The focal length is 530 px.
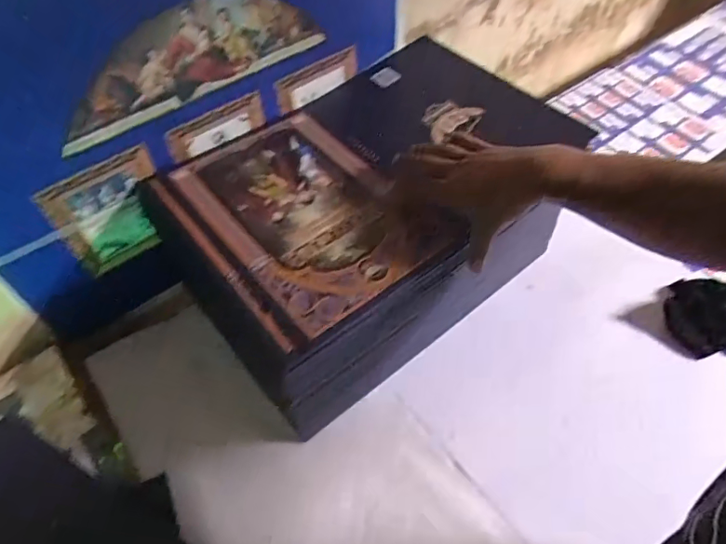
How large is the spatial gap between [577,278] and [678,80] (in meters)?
0.558

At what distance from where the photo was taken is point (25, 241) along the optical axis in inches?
22.41

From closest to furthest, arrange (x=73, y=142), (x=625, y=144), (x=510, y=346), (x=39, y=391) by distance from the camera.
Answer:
(x=73, y=142) < (x=39, y=391) < (x=510, y=346) < (x=625, y=144)

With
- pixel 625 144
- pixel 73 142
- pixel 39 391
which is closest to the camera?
pixel 73 142

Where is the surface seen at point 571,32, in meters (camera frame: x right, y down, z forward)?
(0.408, -0.468, 1.039)

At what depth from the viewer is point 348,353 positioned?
1.824ft

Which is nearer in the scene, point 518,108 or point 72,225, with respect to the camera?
point 72,225

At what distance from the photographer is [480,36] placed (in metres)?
0.879

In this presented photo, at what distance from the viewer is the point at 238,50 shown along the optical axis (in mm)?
599

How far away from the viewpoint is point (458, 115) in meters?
0.681

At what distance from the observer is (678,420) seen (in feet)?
2.051

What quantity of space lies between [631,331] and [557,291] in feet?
0.347

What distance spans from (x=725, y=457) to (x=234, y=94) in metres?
0.691

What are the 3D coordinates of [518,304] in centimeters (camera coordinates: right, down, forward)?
(21.8, 4.5, 74.5)

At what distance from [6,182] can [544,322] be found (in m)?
0.652

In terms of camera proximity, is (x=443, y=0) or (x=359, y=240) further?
(x=443, y=0)

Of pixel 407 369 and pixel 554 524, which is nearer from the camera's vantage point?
pixel 554 524

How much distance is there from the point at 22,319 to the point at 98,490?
0.800 ft

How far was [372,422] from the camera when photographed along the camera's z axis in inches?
25.15

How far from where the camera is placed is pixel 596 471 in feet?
1.952

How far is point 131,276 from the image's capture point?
710mm

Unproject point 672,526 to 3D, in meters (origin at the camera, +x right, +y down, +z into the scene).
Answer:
(0.318, 0.262, 0.547)

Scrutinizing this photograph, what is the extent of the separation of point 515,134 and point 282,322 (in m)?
0.379
